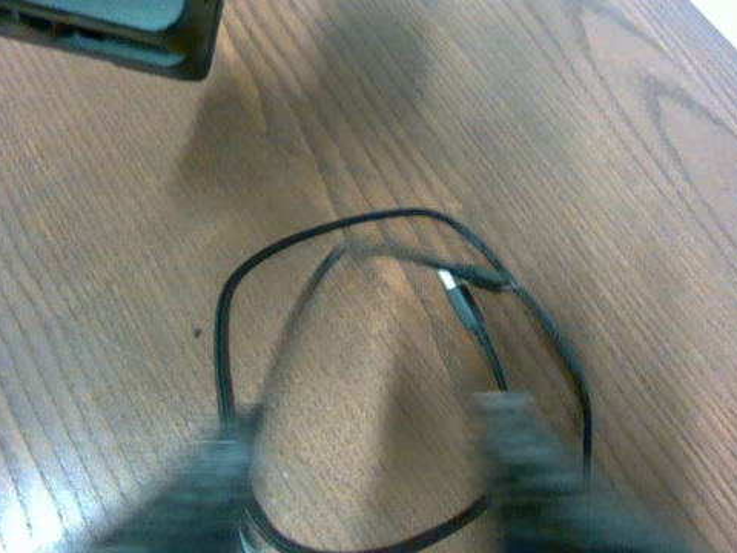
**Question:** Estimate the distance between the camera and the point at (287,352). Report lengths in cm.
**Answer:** 22.7

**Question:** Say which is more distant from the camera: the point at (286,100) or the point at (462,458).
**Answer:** point at (286,100)

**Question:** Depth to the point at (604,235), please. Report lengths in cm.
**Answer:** 28.9

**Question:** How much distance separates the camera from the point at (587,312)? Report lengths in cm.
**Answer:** 26.9

